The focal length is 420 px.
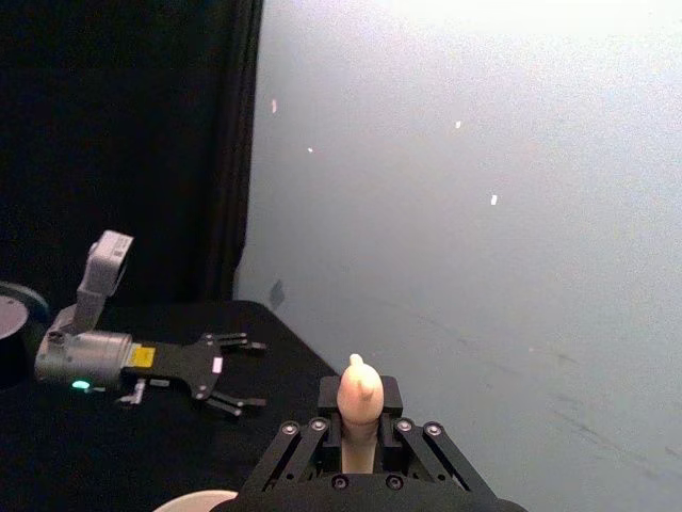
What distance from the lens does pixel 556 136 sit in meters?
0.437

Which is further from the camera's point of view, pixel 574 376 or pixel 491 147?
pixel 491 147

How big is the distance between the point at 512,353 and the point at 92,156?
88.1 cm

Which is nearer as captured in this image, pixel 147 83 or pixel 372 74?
pixel 372 74

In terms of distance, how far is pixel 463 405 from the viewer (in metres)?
0.540

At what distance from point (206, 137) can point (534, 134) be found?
0.770m

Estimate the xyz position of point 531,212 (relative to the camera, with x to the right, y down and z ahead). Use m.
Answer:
(0.213, -0.048, 0.462)

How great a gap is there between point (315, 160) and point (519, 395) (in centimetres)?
53.8

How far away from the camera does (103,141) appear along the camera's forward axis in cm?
88.0

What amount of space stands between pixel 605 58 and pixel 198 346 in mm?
509

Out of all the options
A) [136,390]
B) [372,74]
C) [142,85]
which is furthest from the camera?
[142,85]

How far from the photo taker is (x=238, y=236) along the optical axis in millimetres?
1058

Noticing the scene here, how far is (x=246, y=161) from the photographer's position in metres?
1.028

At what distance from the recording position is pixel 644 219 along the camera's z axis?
0.376 metres

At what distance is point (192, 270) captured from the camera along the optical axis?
1.069 metres

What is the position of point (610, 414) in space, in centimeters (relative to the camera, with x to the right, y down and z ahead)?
(26.3, 15.3, 40.2)

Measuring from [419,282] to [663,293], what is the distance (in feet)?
0.949

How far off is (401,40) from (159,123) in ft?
1.917

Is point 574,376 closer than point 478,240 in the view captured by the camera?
Yes

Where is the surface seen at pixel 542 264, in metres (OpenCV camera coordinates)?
(0.221, 0.008, 0.453)

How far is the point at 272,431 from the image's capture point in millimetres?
567

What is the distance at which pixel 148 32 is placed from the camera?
87.0cm

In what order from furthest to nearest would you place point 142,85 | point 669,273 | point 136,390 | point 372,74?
point 142,85
point 372,74
point 136,390
point 669,273
